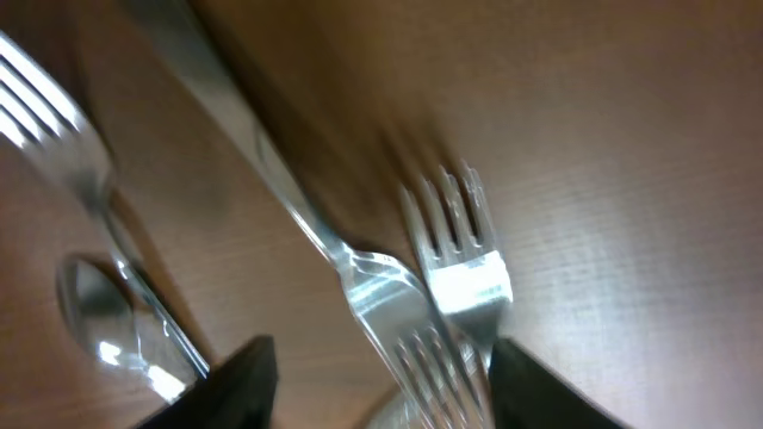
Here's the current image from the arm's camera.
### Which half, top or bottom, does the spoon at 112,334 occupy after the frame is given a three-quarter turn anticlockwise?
Top.

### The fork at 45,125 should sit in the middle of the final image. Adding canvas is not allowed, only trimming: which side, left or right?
Right.

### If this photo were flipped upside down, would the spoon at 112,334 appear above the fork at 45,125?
Yes.

